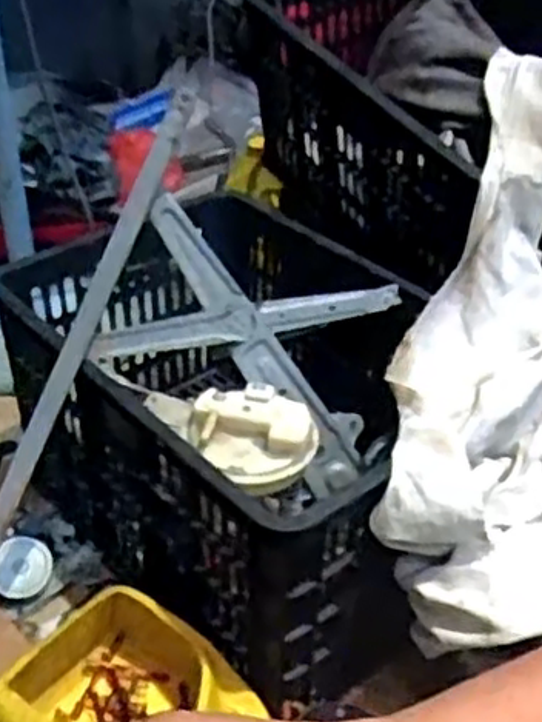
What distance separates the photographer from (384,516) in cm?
76.6

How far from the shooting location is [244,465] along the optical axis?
81.4 cm

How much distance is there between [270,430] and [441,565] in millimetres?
185

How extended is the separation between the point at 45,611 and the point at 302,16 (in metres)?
0.86

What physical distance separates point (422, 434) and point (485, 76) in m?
0.45

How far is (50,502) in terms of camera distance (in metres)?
1.09

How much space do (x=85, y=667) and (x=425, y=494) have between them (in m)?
0.38

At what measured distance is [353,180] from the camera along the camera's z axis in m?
1.16

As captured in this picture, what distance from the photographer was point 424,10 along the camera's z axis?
1080 mm

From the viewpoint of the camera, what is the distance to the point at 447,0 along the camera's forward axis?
114.0cm

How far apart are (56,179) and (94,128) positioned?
0.685ft

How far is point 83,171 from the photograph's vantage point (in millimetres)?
1481

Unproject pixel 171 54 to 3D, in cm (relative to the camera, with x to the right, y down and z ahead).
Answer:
(-19.4, -59.9, 181.6)

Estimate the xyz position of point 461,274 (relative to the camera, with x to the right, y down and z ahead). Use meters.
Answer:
(0.187, -0.085, 0.919)

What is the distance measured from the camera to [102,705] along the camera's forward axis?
868 millimetres

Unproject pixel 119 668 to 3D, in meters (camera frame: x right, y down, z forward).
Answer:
(-0.145, 0.294, 0.901)

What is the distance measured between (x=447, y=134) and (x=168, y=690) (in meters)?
0.63

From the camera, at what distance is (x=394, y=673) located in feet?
3.01
